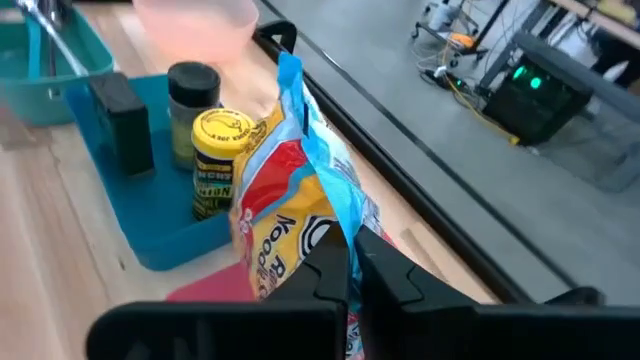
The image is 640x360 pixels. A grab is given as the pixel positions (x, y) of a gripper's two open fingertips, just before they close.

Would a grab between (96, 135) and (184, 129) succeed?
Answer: No

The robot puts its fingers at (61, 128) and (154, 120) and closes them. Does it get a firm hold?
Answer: Yes

